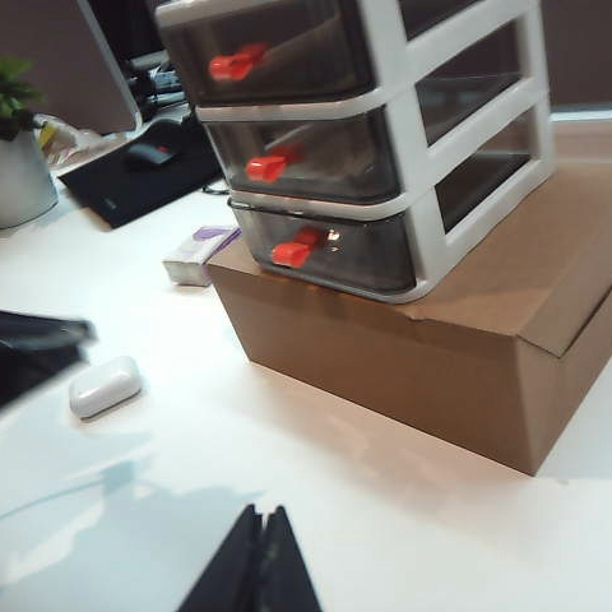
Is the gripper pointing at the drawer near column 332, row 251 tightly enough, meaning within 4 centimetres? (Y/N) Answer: N.
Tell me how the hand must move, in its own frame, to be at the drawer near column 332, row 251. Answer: Right by 1.0 centimetres, down by 5.8 centimetres, forward by 22.1 centimetres.
